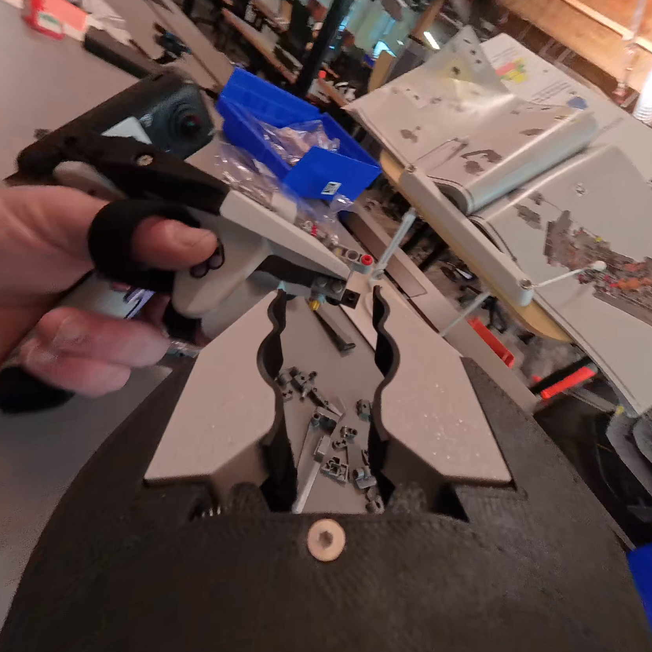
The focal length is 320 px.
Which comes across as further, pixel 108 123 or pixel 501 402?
pixel 108 123

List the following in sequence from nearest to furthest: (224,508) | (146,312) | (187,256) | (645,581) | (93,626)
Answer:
(93,626), (224,508), (187,256), (146,312), (645,581)

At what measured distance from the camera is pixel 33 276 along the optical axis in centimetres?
13.3

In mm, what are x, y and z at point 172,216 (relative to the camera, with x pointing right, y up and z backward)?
(-67, 48, -138)

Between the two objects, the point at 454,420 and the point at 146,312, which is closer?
the point at 454,420

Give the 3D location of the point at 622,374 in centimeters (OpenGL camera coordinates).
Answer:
(28.1, -4.6, -29.7)

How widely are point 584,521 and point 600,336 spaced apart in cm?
33.8

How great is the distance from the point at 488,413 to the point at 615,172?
442mm

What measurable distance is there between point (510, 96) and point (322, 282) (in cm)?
46.5

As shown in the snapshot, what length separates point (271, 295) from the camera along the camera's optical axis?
12.4 centimetres

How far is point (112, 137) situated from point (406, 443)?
6.89 inches

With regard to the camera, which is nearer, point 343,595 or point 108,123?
point 343,595

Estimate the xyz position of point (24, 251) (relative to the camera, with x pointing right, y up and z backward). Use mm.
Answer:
(-119, 30, -126)

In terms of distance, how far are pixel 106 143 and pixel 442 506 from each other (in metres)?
0.19

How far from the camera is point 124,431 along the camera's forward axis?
0.07m

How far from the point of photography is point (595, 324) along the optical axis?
31.2 cm

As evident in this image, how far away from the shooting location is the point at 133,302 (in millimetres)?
163

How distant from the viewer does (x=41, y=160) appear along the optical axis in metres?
0.16

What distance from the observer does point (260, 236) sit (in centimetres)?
14.3

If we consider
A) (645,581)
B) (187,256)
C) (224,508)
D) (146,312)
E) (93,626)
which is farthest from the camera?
(645,581)

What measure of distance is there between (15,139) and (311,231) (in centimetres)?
30.0

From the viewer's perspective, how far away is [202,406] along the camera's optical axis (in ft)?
0.25

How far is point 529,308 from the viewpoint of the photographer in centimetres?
32.8
